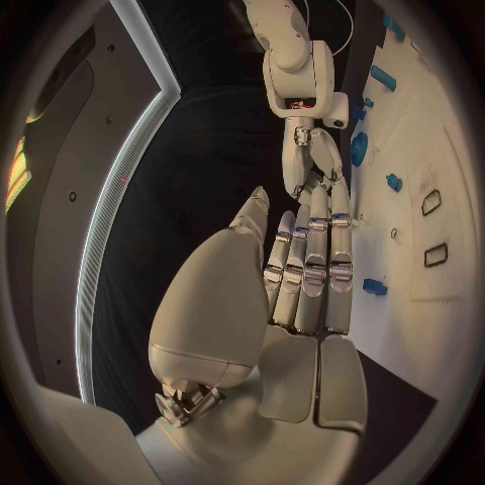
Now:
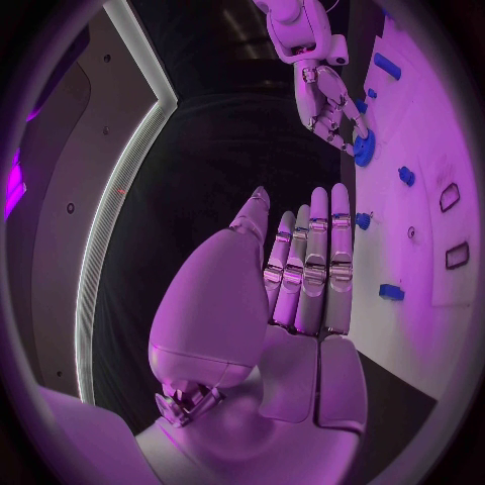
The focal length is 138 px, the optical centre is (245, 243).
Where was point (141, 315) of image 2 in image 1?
[142, 302]
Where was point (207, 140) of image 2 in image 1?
[210, 133]
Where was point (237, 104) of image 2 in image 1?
[241, 97]
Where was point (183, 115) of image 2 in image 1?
[186, 106]
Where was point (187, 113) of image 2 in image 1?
[190, 104]
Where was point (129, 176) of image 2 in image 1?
[131, 165]
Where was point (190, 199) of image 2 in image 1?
[191, 190]
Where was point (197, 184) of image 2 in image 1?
[199, 175]
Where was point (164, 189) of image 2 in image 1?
[166, 179]
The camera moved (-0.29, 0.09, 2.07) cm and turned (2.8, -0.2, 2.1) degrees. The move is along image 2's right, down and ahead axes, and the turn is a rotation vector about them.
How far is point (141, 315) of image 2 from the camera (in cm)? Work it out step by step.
Same point in image 1: (142, 302)
Lens distortion: too large to triangulate
Depth by eye ≈ 61.3 cm
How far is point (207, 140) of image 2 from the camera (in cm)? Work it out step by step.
Same point in image 1: (210, 133)
Lens distortion: too large to triangulate
Depth by eye ≈ 78.2 cm
